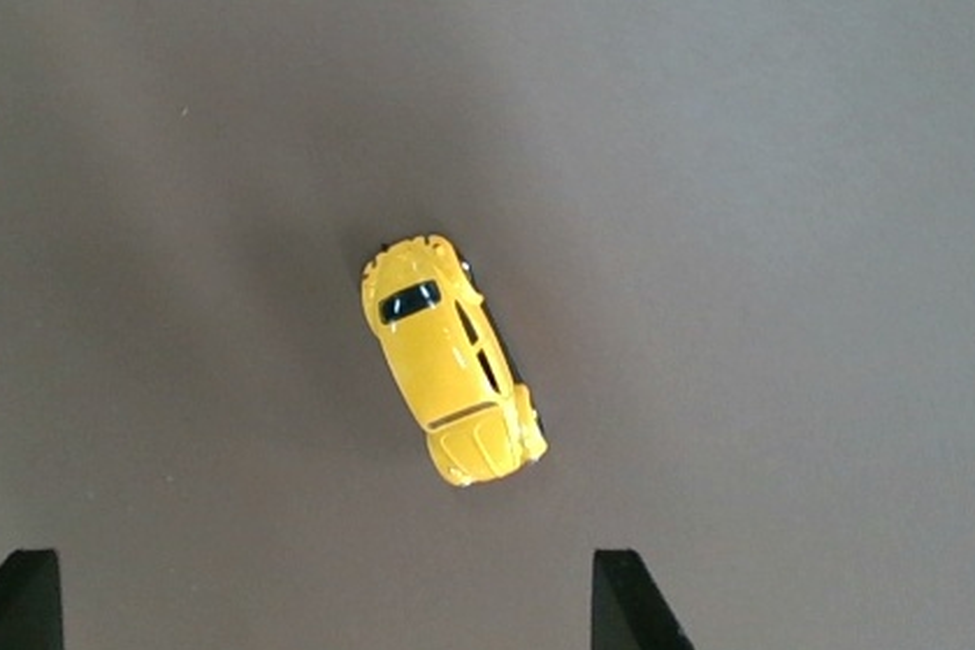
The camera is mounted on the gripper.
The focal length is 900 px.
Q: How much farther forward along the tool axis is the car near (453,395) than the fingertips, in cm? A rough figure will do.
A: 18 cm
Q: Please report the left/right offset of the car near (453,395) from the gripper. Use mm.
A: 36 mm to the right
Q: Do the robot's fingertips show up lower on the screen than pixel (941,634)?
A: no
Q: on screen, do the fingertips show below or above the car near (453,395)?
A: below
